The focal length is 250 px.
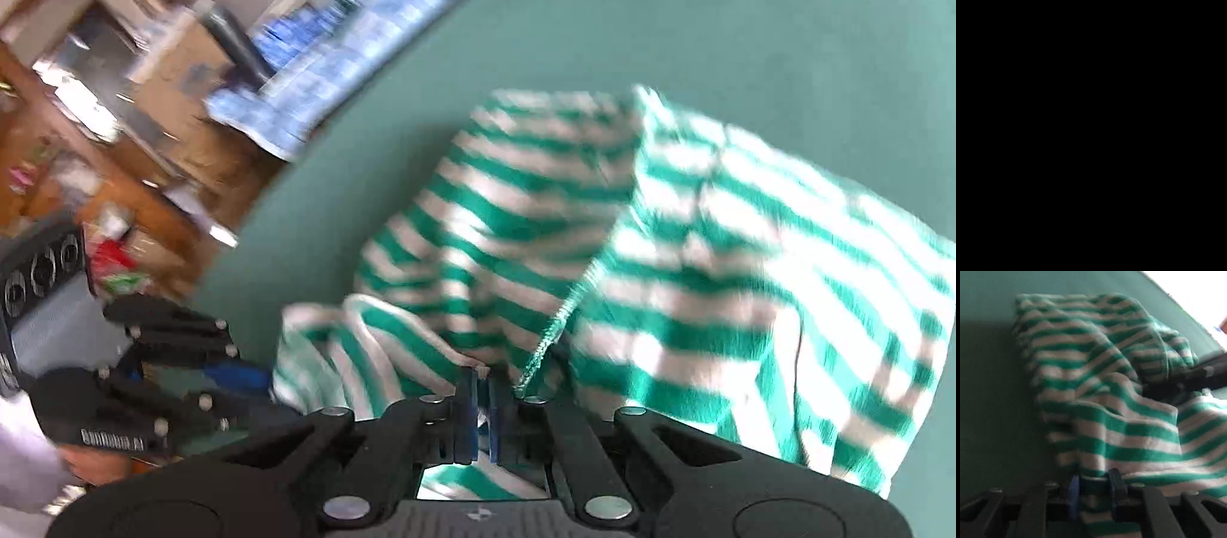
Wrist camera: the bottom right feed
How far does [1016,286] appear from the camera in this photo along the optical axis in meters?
0.340

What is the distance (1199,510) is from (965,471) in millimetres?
140

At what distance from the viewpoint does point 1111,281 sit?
0.555 metres

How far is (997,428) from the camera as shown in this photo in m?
0.177

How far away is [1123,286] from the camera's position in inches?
22.12

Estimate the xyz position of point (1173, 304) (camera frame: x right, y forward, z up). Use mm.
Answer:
(235, 665, 297)

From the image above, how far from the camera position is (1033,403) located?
208 mm

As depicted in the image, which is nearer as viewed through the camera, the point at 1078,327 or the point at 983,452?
the point at 983,452

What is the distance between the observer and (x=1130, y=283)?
61.2cm

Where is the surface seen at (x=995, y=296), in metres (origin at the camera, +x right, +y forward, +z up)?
(-0.134, 0.298, 0.148)

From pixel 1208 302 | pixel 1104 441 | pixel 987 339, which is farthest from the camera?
pixel 1208 302

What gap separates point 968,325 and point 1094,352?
150mm

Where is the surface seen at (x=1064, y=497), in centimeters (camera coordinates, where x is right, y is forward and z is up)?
(-1.3, 9.9, -3.9)

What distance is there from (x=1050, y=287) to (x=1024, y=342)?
213 millimetres

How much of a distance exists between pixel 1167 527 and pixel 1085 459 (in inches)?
3.13

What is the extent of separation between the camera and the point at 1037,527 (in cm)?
6.8

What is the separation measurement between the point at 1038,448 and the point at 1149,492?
0.357 ft

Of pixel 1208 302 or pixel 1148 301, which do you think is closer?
pixel 1148 301

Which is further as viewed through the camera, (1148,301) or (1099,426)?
(1148,301)

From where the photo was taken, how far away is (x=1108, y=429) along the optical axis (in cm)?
15.6

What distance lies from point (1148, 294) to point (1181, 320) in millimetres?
115

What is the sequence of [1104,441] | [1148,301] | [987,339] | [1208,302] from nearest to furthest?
1. [1104,441]
2. [987,339]
3. [1148,301]
4. [1208,302]

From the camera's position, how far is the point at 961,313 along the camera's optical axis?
0.246 metres
